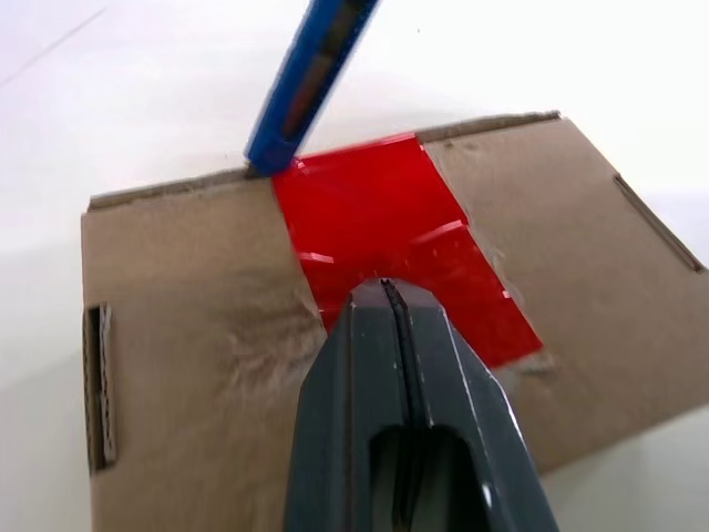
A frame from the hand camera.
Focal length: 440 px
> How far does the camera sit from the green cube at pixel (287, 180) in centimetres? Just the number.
Not in this picture
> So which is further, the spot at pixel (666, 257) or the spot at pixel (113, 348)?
spot at pixel (666, 257)
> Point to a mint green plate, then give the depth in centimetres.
Not found
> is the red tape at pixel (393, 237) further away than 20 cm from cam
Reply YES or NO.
NO
